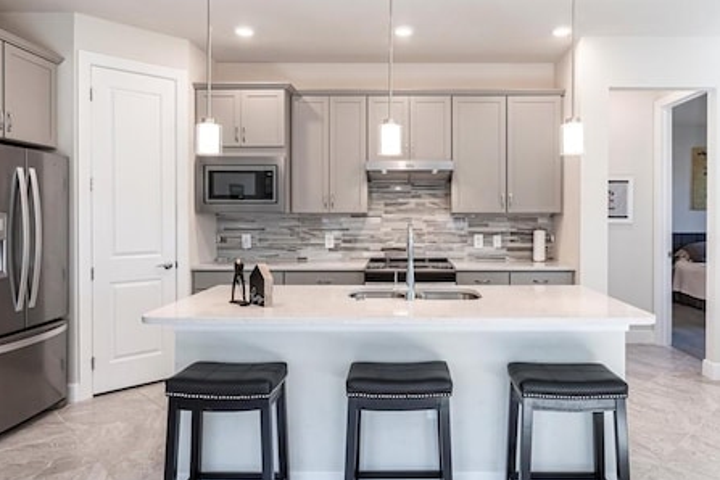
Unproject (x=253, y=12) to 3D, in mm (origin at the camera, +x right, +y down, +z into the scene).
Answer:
(-721, -1568, 3718)

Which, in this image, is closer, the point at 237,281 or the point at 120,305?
the point at 237,281

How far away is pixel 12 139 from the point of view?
3.45m

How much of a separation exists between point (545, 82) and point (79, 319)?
4221 millimetres

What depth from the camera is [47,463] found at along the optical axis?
10.1 ft

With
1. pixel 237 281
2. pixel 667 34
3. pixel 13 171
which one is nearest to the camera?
pixel 237 281

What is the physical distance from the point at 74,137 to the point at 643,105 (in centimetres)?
498

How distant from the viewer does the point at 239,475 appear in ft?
8.04

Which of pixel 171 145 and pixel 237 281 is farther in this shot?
pixel 171 145

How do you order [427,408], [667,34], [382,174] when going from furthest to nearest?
[382,174], [667,34], [427,408]

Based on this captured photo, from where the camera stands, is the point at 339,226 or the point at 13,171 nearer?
the point at 13,171

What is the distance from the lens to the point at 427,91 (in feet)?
14.9

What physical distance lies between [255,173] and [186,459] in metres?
2.51

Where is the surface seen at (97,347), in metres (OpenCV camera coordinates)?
(-1.84, 0.75, 4.05)

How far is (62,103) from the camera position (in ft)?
12.8

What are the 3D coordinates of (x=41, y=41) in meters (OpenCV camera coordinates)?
(-2.19, -1.38, 3.89)

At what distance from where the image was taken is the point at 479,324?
81.9 inches

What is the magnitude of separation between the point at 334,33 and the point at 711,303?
3649mm

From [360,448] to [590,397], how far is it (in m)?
1.05

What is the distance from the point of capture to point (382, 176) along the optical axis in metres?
4.86

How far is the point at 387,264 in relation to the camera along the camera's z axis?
4.58 metres

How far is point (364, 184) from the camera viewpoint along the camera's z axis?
4651mm

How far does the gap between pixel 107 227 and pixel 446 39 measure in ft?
9.53
